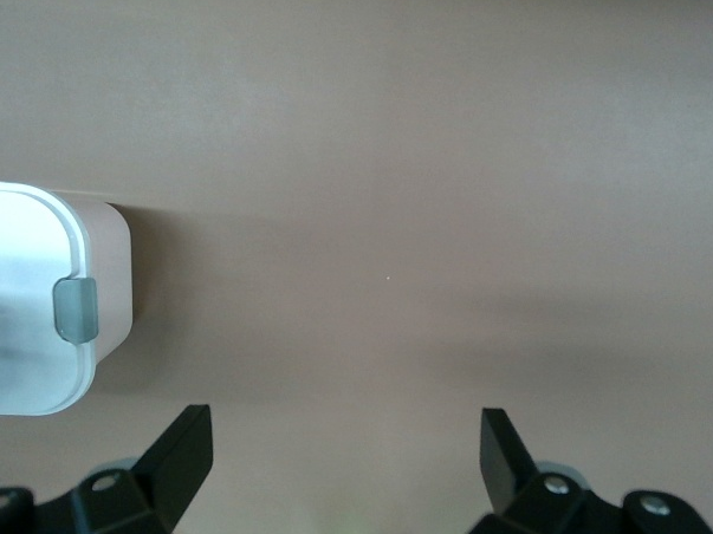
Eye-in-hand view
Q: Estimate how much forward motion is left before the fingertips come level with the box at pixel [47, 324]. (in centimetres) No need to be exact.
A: That'd be 28cm.
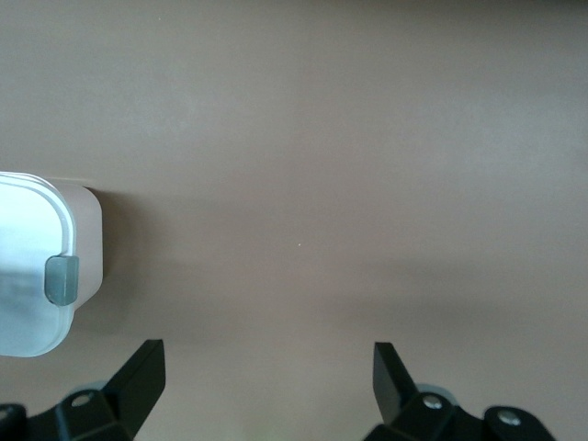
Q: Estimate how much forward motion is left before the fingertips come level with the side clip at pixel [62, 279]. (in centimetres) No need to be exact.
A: That'd be 28cm.
